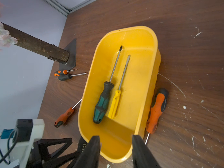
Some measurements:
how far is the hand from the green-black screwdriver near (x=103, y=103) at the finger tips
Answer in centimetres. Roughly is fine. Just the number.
19

